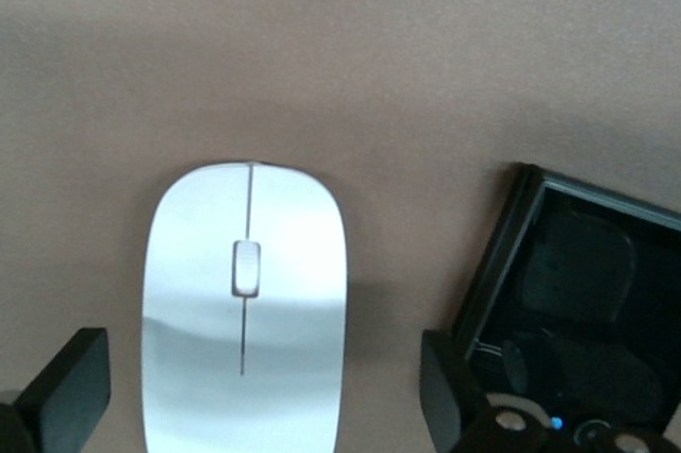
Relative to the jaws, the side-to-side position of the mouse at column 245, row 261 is 0.4 cm to the left.
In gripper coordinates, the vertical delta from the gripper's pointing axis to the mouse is 3.4 cm up.
